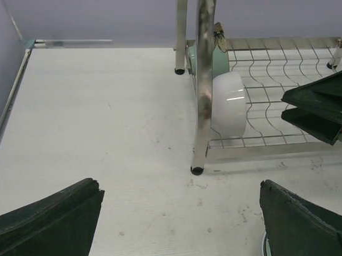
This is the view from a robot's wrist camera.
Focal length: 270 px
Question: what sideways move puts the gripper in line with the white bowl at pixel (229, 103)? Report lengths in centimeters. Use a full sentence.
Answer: The side offset from the fingertips to the white bowl at pixel (229, 103) works out to 6.5 centimeters right.

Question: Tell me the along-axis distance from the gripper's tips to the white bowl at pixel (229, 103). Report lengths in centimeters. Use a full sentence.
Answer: For the fingertips to be even with the white bowl at pixel (229, 103), the arm must advance 23.8 centimeters.

